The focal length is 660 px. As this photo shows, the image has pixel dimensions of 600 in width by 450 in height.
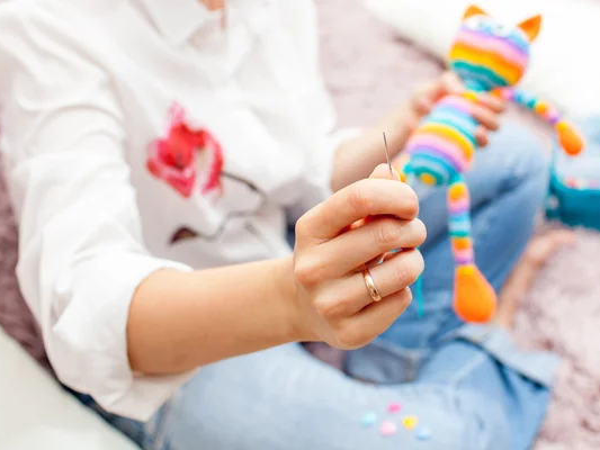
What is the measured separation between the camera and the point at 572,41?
109 cm

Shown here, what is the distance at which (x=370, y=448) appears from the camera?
0.62 metres

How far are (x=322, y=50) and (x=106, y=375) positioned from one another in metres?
0.80

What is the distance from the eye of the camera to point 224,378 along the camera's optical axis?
2.12 ft

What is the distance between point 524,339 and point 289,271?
0.52 meters

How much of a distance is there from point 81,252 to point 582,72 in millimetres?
887

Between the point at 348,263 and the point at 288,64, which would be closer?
the point at 348,263

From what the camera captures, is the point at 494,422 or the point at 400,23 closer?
the point at 494,422

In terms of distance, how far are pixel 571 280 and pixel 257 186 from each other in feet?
1.56

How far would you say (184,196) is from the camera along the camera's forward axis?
625 mm

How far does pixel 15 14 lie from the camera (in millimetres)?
550

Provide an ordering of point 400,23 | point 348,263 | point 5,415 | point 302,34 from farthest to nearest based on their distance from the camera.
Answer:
point 400,23, point 302,34, point 5,415, point 348,263

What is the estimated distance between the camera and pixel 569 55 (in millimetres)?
1077

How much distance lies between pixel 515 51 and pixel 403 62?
62cm

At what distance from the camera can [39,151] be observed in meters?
0.53

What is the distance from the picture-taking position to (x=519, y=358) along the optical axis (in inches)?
30.3

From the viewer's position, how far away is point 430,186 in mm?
568

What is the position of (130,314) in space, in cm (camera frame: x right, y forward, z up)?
(-12, 46, -6)

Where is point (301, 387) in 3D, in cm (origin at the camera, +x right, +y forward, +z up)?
(0, 65, -16)

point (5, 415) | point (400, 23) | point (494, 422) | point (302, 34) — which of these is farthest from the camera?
point (400, 23)

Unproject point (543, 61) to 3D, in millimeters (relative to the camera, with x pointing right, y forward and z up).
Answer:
(397, 1080, 267)

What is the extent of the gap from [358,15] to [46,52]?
0.77 metres

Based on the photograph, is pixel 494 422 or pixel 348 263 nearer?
pixel 348 263
